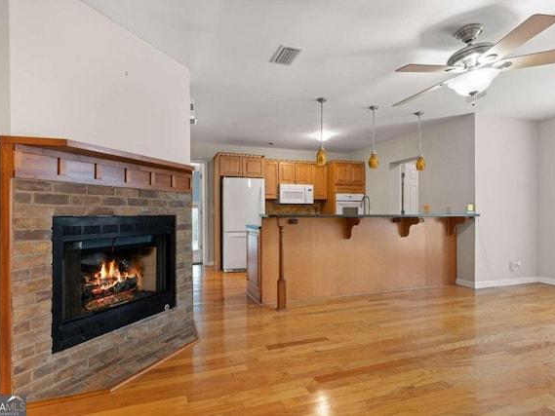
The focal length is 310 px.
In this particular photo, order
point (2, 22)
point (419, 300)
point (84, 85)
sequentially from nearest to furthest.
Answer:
point (2, 22)
point (84, 85)
point (419, 300)

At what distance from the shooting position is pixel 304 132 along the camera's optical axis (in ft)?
17.4

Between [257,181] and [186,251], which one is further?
[257,181]

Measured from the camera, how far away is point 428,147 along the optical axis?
16.5ft

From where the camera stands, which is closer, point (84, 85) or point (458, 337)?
point (84, 85)

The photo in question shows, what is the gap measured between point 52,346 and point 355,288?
323cm

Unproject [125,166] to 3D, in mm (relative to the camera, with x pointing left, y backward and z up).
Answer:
(1092, -2196, 301)

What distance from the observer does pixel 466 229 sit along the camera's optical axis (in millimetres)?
4412

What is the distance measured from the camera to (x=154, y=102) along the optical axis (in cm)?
245

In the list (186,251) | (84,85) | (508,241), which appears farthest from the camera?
(508,241)

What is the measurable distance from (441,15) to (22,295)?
10.1 ft

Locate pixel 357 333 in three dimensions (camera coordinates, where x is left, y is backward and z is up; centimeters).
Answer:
(-70, -270, -110)

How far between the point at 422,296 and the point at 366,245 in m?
0.92

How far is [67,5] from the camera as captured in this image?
1.87 meters

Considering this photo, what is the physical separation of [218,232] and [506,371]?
4.58 metres

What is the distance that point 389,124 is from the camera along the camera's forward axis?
4837mm

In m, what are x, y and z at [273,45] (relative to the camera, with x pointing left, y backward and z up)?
(0.03, -2.48, 1.31)

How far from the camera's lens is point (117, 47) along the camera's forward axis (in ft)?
7.11

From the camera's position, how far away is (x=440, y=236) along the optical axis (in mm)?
4508

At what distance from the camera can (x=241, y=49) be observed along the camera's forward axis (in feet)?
8.32

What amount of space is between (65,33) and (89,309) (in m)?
1.76

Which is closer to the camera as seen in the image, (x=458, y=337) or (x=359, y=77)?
(x=458, y=337)

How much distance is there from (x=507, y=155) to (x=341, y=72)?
3172 mm
